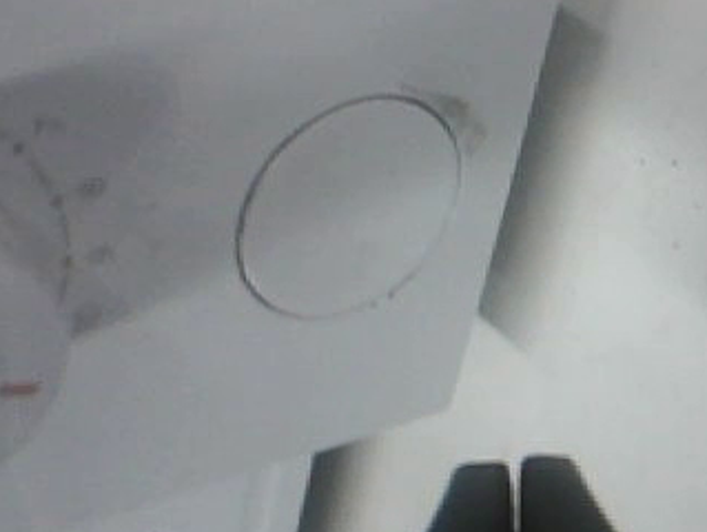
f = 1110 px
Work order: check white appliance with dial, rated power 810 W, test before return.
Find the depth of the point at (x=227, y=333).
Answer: Roughly 5.7 inches.
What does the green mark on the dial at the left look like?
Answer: The mark is red, not green.
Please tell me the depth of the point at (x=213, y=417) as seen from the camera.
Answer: Roughly 6.0 inches.
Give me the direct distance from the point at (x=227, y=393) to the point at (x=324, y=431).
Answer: Roughly 0.8 inches.
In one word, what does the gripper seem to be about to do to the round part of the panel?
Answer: Press
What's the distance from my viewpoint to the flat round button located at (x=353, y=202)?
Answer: Roughly 5.6 inches.
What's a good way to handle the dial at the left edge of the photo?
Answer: Hold it lightly by its rim and turn it slowly so it isn't forced.
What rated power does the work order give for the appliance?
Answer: The work order gives a rated power of 810 W.
